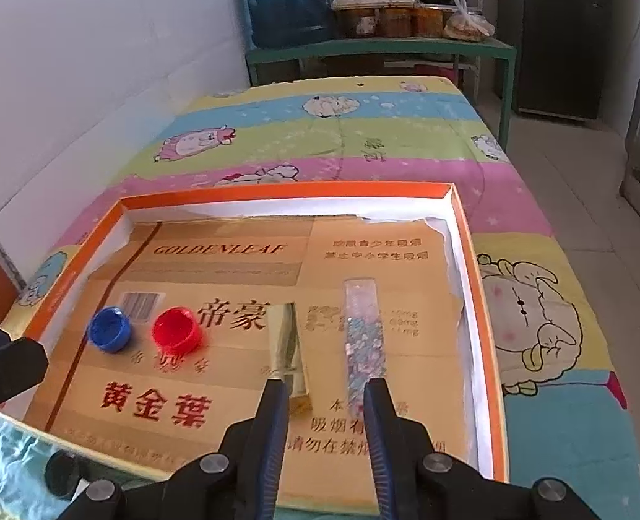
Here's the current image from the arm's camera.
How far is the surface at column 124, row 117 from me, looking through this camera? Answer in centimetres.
About 48.3 cm.
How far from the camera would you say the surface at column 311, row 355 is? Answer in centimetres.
About 20.6 cm.
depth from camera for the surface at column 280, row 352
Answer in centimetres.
About 19.1 cm.
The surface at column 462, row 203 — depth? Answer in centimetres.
About 31.1 cm.
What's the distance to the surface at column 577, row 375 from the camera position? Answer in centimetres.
About 17.5 cm.
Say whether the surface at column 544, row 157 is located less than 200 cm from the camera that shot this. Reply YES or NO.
YES.
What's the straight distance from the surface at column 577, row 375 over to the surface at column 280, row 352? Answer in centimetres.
About 17.1 cm.
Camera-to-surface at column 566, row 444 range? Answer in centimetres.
About 14.7 cm.
